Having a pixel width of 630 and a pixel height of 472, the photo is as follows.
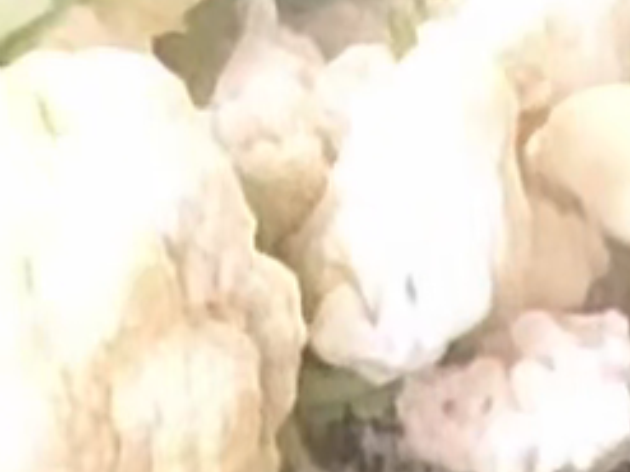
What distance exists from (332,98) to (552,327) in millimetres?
137

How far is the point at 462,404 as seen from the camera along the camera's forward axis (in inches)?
23.89

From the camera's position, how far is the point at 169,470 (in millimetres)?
520

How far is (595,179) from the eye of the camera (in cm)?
64.7

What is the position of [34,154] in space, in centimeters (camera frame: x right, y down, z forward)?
(-7.9, -2.3, 53.5)

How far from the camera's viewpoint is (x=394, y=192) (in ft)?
1.990

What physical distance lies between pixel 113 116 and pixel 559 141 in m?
0.184

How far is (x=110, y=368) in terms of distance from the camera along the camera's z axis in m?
0.510

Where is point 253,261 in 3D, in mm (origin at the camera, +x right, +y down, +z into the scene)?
(-18, 8, 558)

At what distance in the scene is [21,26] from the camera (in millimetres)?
660

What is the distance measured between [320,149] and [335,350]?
0.347 ft

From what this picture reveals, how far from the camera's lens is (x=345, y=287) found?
594 millimetres

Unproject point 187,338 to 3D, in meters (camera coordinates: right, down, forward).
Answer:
(-0.036, 0.029, 0.521)

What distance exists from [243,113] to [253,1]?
10.4cm

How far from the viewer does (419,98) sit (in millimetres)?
641

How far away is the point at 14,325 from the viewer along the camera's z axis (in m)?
0.503
